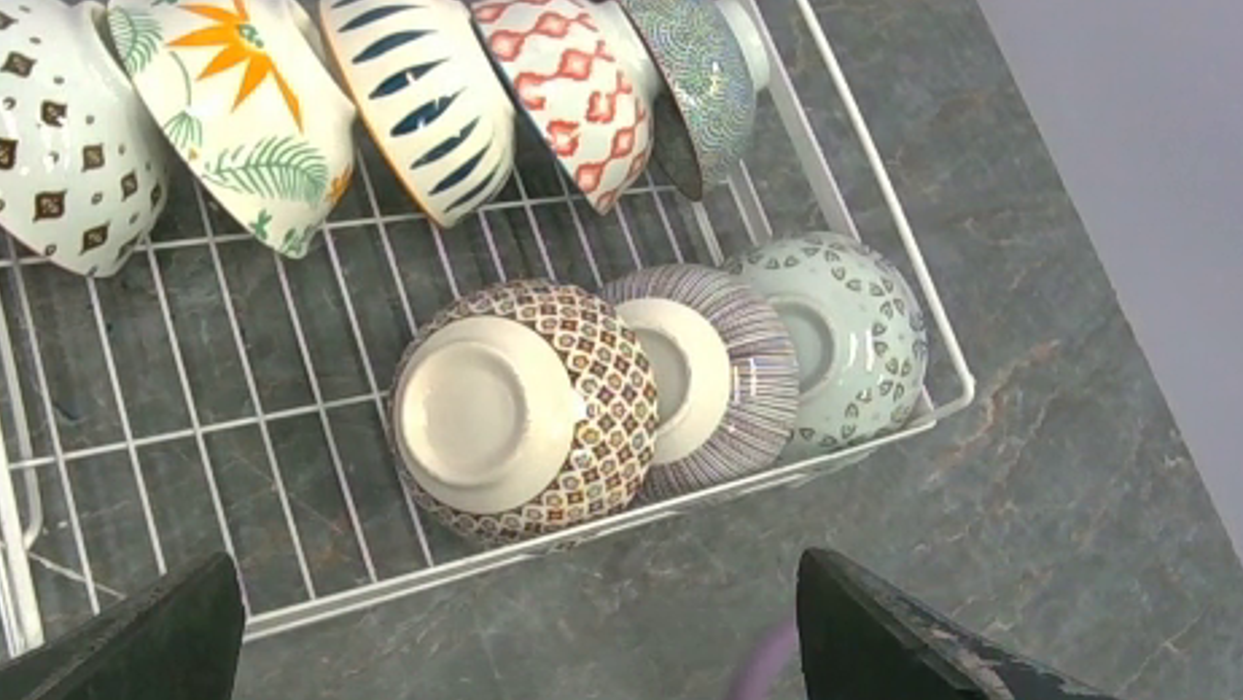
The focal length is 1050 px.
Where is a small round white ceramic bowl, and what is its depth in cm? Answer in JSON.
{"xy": [851, 316], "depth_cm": 46.2}
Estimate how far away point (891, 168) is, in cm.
71.7
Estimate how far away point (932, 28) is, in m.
0.793
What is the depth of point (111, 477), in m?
0.443
